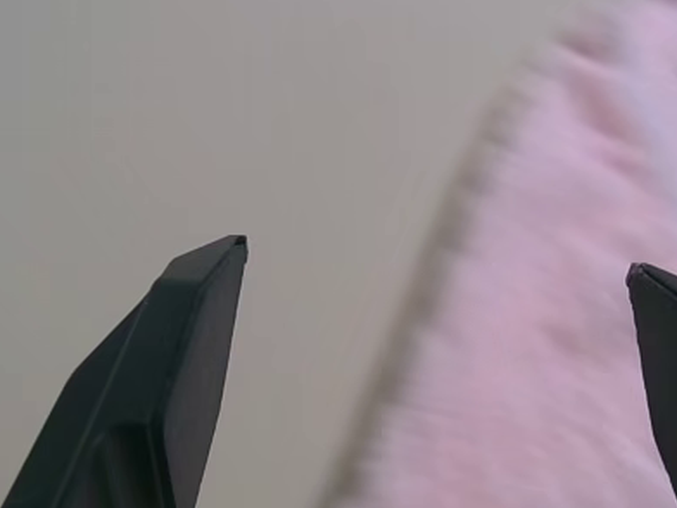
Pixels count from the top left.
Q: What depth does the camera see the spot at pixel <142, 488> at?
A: Depth: 8.5 centimetres.
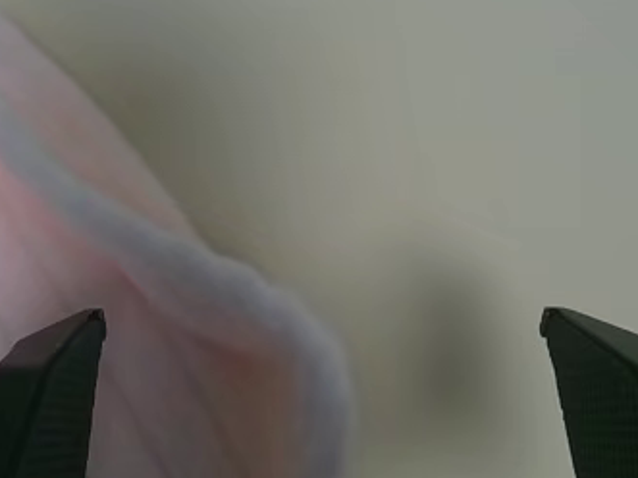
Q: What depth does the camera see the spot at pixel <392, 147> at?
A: Depth: 17.4 centimetres.
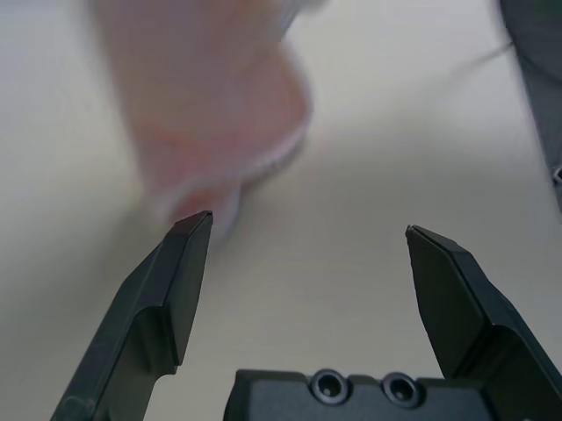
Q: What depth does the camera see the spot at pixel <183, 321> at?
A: Depth: 9.3 centimetres.
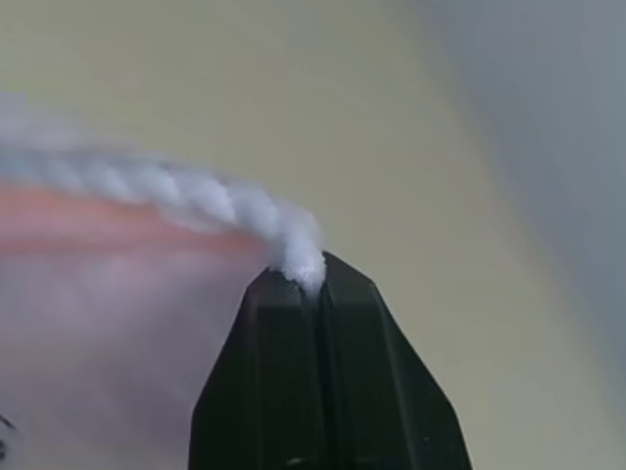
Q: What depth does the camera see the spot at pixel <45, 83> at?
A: Depth: 46.9 centimetres.
